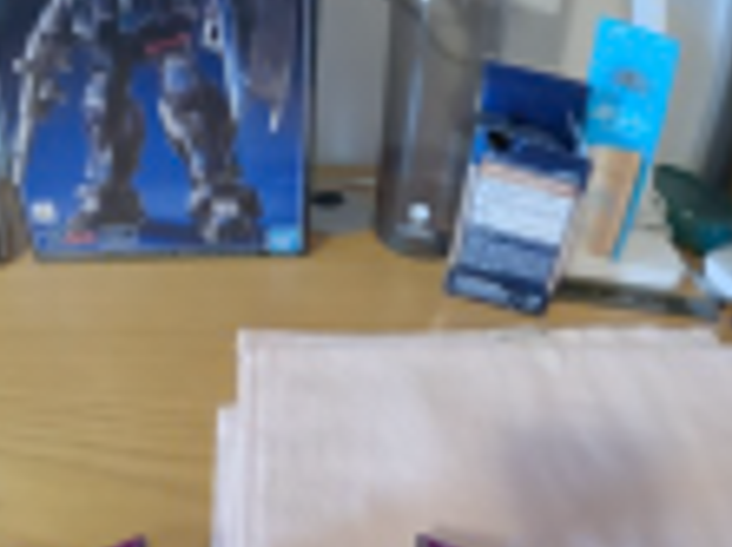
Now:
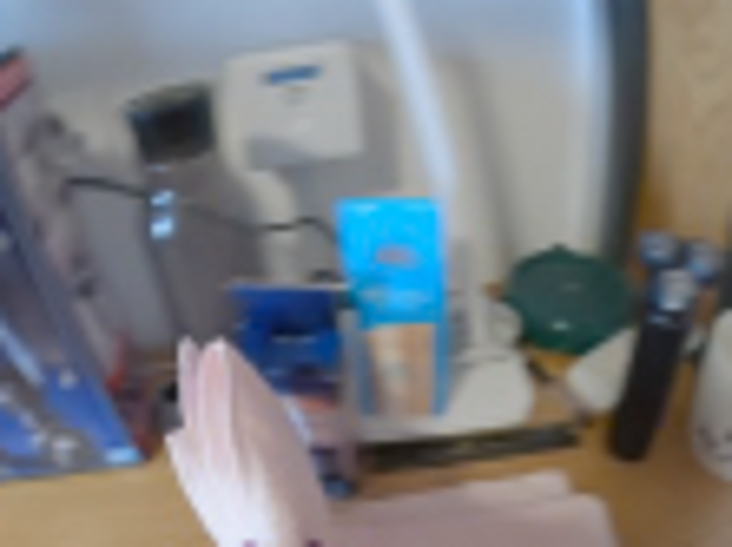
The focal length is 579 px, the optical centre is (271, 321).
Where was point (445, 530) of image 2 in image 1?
[634, 357]
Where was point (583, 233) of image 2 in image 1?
[693, 161]
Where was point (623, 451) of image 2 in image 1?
out of view
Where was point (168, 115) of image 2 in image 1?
out of view
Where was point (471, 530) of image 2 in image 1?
[656, 361]
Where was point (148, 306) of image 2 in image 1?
hidden
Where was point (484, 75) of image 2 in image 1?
out of view
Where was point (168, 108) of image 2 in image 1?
out of view
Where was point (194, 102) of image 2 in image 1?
out of view
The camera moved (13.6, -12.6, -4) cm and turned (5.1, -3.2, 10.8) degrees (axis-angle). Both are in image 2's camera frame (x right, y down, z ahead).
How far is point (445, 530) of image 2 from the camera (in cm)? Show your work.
Match in image 1: (634, 357)
Lens distortion: too large to triangulate
Depth ~ 33.2 cm
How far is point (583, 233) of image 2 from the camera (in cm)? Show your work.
Match in image 1: (693, 161)
Lens distortion: too large to triangulate
Depth ~ 53.6 cm
